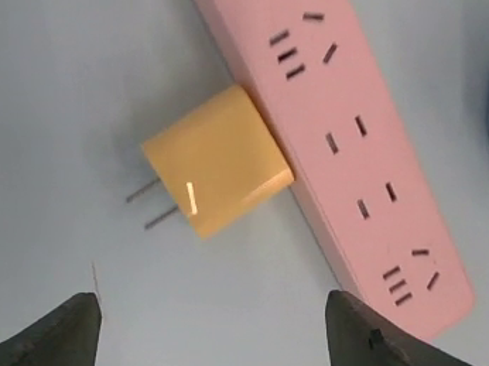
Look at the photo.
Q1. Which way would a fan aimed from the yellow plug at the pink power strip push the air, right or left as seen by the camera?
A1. right

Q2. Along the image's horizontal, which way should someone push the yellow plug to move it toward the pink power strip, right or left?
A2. right

